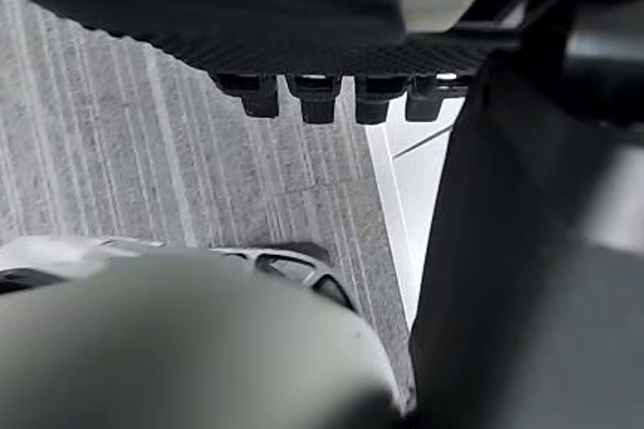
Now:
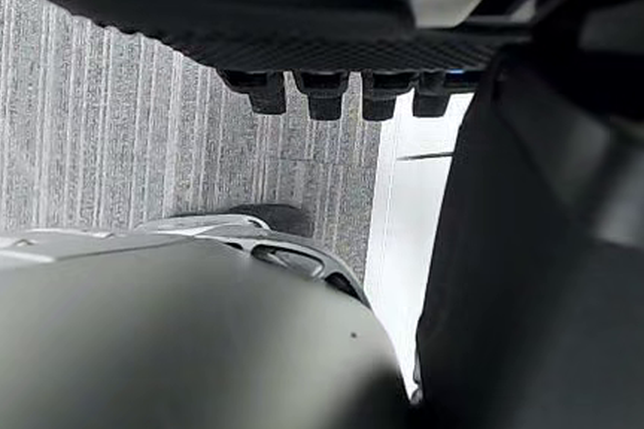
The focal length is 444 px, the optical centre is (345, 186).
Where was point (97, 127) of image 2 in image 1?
[111, 217]
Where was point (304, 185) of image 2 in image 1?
[315, 211]
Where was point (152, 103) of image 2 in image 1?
[155, 180]
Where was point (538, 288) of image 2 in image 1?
on the gripper
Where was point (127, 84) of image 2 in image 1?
[127, 169]
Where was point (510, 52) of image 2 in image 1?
on the gripper
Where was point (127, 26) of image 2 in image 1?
on the gripper
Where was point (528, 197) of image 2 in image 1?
on the gripper
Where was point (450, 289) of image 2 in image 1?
on the gripper
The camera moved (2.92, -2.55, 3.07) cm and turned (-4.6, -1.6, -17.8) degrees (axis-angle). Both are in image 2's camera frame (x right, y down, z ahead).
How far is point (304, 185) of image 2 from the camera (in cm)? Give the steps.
In image 1: (315, 211)
Lens distortion: small
Corrected for the turn = (315, 211) rotated by (4.6, 1.6, 17.8) degrees = (327, 167)
Disparity in x = 327 - 304 = 23 px
Pixels from centre = 327 - 345 = -18 px
Depth = (focal length · move right - pixels from centre · move ahead) / disparity = (444 · 2.92 - (-18) · 3.07) / 23 = (1296.48 - (-55.26)) / 23 = 1351.74 / 23 = 58.8 cm
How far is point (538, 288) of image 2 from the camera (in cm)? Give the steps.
In image 1: it moves with the camera, so can't triangulate
Depth by eye ≈ 4.9 cm
